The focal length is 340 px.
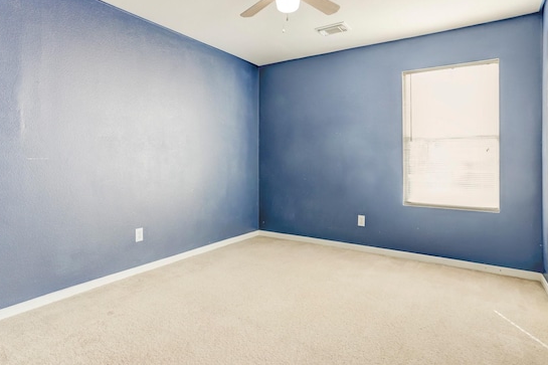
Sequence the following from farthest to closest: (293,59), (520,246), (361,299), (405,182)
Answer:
(293,59) > (405,182) > (520,246) > (361,299)

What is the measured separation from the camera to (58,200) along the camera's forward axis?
8.89ft

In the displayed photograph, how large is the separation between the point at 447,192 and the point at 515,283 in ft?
3.36

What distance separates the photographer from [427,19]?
10.6 feet

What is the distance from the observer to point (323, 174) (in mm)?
4463

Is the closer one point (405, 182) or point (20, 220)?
point (20, 220)

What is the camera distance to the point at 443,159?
3.68 metres

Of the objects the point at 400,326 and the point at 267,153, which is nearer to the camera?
the point at 400,326

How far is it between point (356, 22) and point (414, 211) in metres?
2.13

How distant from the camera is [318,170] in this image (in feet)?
14.8

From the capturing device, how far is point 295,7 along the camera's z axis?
7.81 ft

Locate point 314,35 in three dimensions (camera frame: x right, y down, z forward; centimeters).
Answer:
(44, -163, 369)

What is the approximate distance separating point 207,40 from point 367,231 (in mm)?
2961

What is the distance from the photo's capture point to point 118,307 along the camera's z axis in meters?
2.57

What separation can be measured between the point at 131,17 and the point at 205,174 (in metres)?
1.83

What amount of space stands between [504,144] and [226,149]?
3.10m

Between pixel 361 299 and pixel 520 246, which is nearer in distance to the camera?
pixel 361 299

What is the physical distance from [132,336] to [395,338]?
164 centimetres

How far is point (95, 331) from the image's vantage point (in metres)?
2.21

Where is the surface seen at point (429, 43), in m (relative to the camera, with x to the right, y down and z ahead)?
(1.70, -1.51, 3.64)

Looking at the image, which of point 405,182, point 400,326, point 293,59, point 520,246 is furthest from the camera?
point 293,59

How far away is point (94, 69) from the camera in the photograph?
2.93 meters

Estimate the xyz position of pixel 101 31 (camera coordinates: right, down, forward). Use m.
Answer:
(-1.53, -1.34, 2.96)
